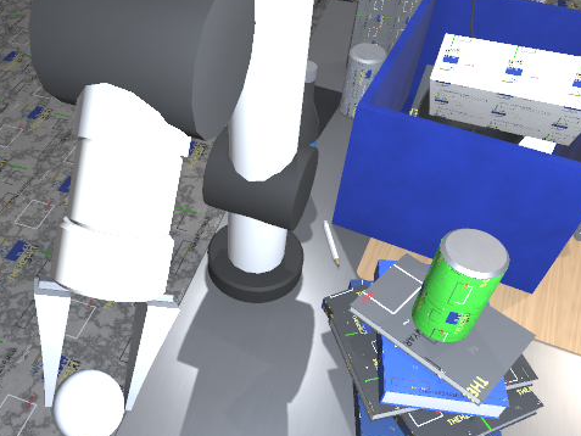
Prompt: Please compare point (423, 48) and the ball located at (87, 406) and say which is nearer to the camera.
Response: ball located at (87, 406)

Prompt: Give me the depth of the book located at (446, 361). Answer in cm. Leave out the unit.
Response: 66.0

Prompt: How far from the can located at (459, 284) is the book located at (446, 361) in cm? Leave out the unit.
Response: 10.7

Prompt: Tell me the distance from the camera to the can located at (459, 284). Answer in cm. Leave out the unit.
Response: 60.4

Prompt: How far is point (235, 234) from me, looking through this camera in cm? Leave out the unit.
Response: 77.8

